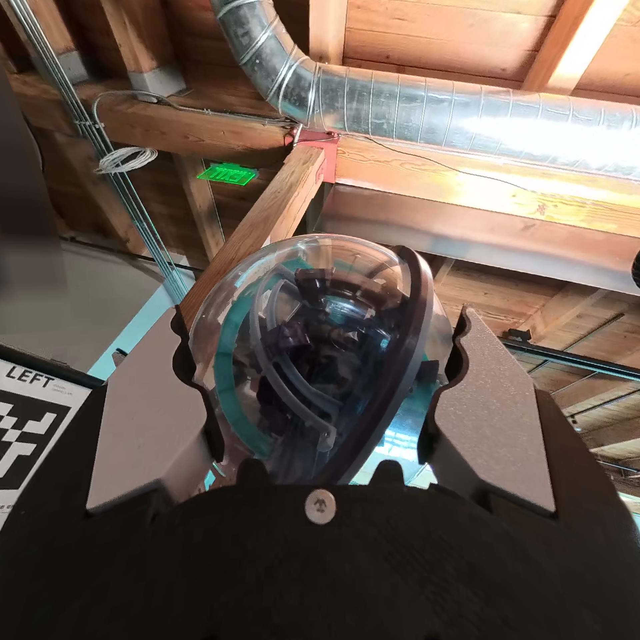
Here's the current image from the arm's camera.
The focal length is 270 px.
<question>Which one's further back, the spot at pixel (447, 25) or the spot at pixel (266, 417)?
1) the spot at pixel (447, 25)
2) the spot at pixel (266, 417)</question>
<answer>1</answer>
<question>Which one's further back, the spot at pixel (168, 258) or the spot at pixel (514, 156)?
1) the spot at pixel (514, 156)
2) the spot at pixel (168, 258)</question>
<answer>2</answer>
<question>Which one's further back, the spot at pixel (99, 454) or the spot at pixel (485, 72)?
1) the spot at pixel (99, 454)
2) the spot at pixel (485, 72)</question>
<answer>2</answer>
